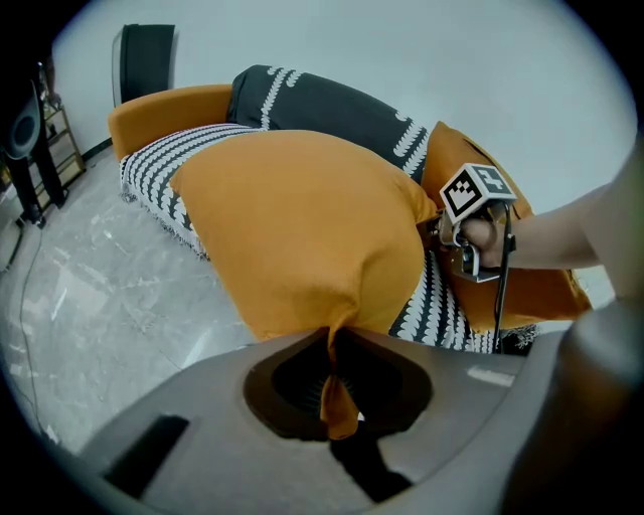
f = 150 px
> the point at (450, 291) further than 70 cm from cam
no
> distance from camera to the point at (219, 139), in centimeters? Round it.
The point at (219, 139) sits about 38 cm away.
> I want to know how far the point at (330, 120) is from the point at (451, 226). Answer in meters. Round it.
Somewhere around 0.60 m.
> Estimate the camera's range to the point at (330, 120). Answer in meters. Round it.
About 0.49 m.
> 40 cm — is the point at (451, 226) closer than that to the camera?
yes
